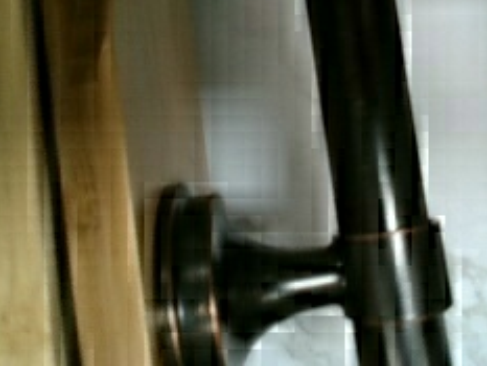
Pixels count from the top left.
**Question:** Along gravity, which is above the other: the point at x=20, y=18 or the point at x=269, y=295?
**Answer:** point at x=20, y=18

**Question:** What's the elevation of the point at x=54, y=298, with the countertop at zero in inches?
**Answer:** 5.1

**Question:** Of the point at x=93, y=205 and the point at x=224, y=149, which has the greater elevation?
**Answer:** point at x=93, y=205

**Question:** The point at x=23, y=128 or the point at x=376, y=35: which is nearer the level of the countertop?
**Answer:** point at x=376, y=35

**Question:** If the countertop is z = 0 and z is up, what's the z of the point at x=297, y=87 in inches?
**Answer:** 0.0

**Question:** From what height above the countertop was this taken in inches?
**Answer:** 9.2

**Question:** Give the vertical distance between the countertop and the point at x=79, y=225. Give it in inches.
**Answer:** 4.9

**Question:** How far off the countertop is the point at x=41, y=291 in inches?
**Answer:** 5.2

